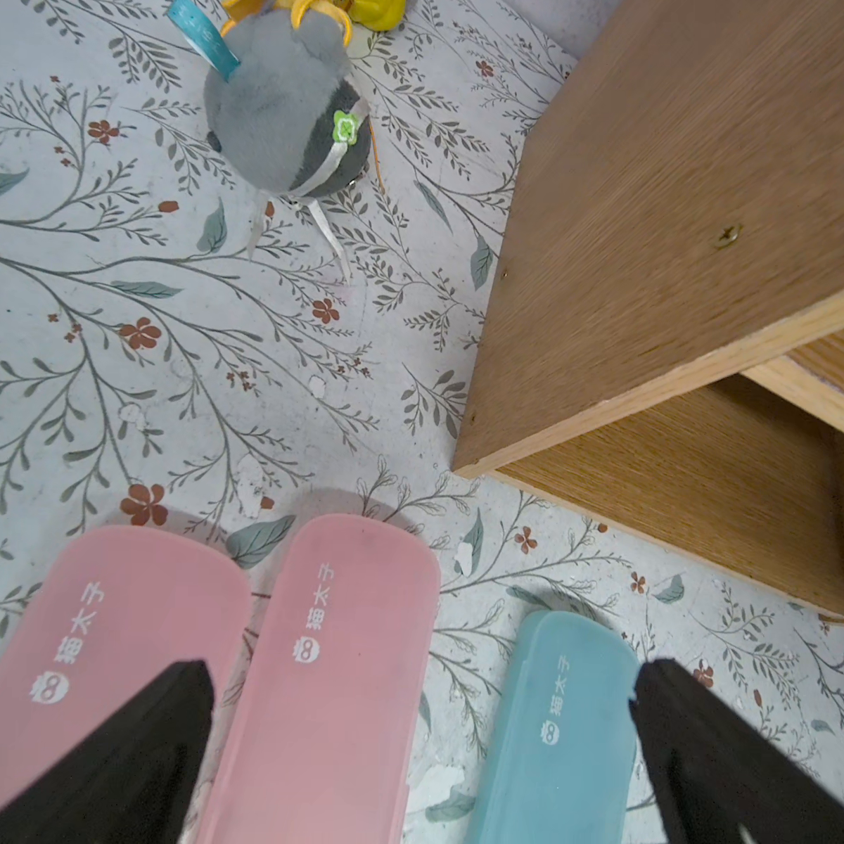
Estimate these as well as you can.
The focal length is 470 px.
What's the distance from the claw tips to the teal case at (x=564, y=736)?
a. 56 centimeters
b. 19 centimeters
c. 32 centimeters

b

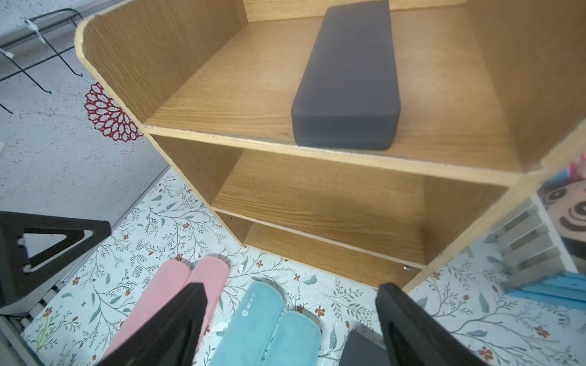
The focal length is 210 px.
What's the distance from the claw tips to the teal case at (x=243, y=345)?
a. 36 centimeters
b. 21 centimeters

a

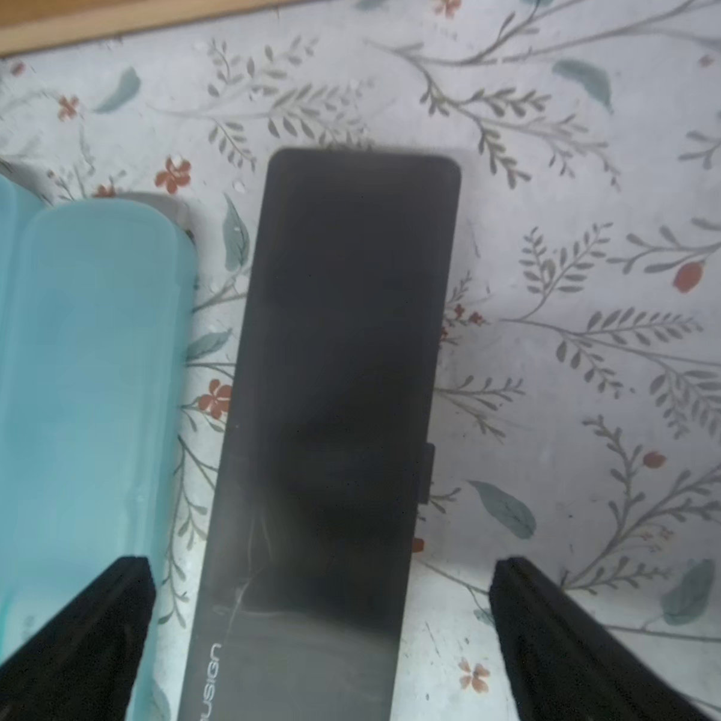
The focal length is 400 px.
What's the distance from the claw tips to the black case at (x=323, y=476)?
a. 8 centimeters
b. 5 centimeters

b

